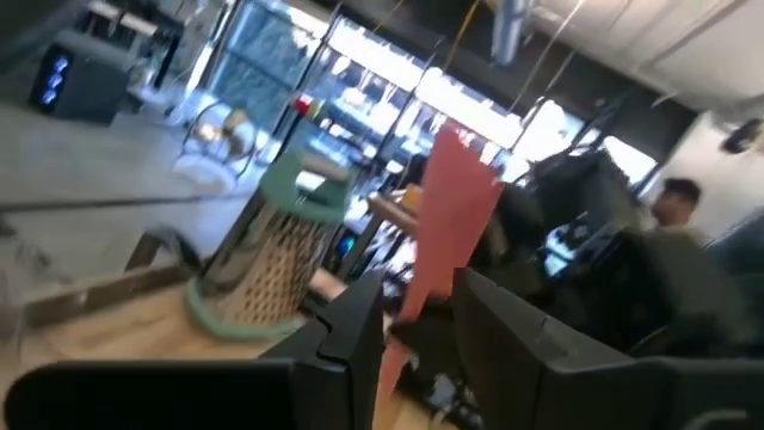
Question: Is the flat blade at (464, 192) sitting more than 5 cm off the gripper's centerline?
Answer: no

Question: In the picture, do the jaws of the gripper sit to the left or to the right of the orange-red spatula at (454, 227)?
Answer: left

